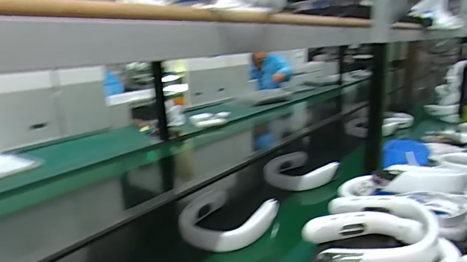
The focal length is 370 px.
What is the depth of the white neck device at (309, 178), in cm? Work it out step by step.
Edges: (263, 168), (338, 168)
Real size ~ 23.2 cm
Size in the image = 338 - 263 = 75 px
Distance = focal length * real size / size in the image = 370 * 23.2 / 75 = 114.5 cm
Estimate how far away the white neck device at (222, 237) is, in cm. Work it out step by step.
Edges: (179, 214), (268, 229)
Real size ~ 21.0 cm
Size in the image = sqrt((268 - 179)**2 + (229 - 214)**2) = 90 px
Distance = focal length * real size / size in the image = 370 * 21.0 / 90 = 86.3 cm
